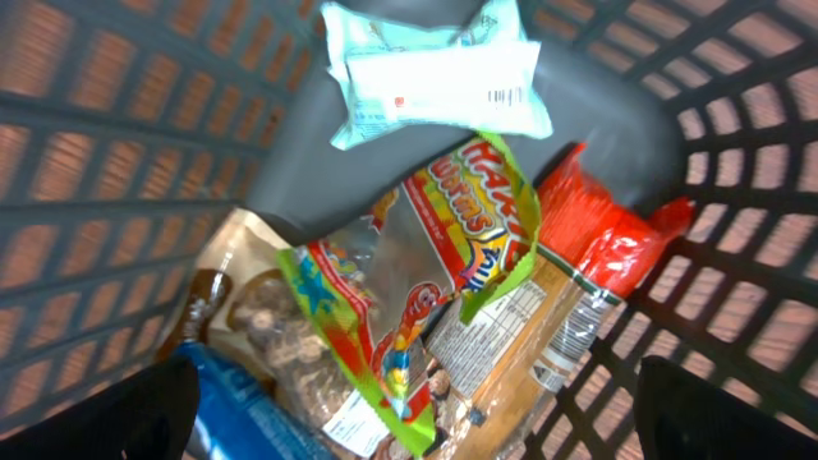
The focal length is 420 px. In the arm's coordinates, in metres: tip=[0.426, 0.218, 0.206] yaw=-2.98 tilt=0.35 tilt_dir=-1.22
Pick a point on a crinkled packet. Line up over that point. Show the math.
Crinkled packet: pixel (436, 249)
Where the gripper would land: (425, 269)
Gap right in the picture ≈ 0.006 m
Gap up in the picture ≈ 0.010 m
Picture right, in the arm's axes = (cos(yaw), sin(yaw)) = (cos(-2.98), sin(-2.98)) = (-0.987, -0.161)
Picture up, in the arm's axes = (-sin(yaw), cos(yaw)) = (0.161, -0.987)
Move = gap right × picture right + gap up × picture up = 0.006 × (-0.987, -0.161) + 0.010 × (0.161, -0.987) = (-0.004, -0.011) m
Goal = tip + move = (0.426, 0.218) + (-0.004, -0.011) = (0.422, 0.207) m
Distance to move = √((-0.004)² + (-0.011)²) = 0.012 m
Lined up already (within 0.02 m)? 0.012 < 0.02, so yes
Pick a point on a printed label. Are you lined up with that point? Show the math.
Printed label: pixel (355, 428)
Where the gripper would land: (425, 269)
Gap right in the picture ≈ -0.042 m
Gap up in the picture ≈ -0.105 m
Picture right, in the arm's axes = (cos(yaw), sin(yaw)) = (cos(-2.98), sin(-2.98)) = (-0.987, -0.161)
Picture up, in the arm's axes = (-sin(yaw), cos(yaw)) = (0.161, -0.987)
Move = gap right × picture right + gap up × picture up = -0.042 × (-0.987, -0.161) + (-0.105) × (0.161, -0.987) = (0.025, 0.110) m
Goal = tip + move = (0.426, 0.218) + (0.025, 0.110) = (0.451, 0.328) m
Distance to move = √(0.025² + 0.110²) = 0.113 m
Lined up (within 0.02 m)? 0.113 ≥ 0.02, so no
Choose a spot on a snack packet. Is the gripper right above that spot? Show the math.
Snack packet: pixel (362, 36)
Where the gripper would land: (425, 269)
Gap right in the picture ≈ -0.036 m
Gap up in the picture ≈ 0.122 m
Picture right, in the arm's axes = (cos(yaw), sin(yaw)) = (cos(-2.98), sin(-2.98)) = (-0.987, -0.161)
Picture up, in the arm's axes = (-sin(yaw), cos(yaw)) = (0.161, -0.987)
Move = gap right × picture right + gap up × picture up = -0.036 × (-0.987, -0.161) + 0.122 × (0.161, -0.987) = (0.055, -0.115) m
Goal = tip + move = (0.426, 0.218) + (0.055, -0.115) = (0.481, 0.103) m
Distance to move = √(0.055² + (-0.115)²) = 0.127 m
Lined up (within 0.02 m)? 0.127 ≥ 0.02, so no
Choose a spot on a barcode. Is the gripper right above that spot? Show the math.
Barcode: pixel (575, 336)
Where the gripper would land: (425, 269)
Gap right in the picture ≈ 0.081 m
Gap up in the picture ≈ -0.038 m
Picture right, in the arm's axes = (cos(yaw), sin(yaw)) = (cos(-2.98), sin(-2.98)) = (-0.987, -0.161)
Picture up, in the arm's axes = (-sin(yaw), cos(yaw)) = (0.161, -0.987)
Move = gap right × picture right + gap up × picture up = 0.081 × (-0.987, -0.161) + (-0.038) × (0.161, -0.987) = (-0.086, 0.024) m
Goal = tip + move = (0.426, 0.218) + (-0.086, 0.024) = (0.340, 0.242) m
Distance to move = √((-0.086)² + 0.024²) = 0.089 m
Lined up (within 0.02 m)? 0.089 ≥ 0.02, so no
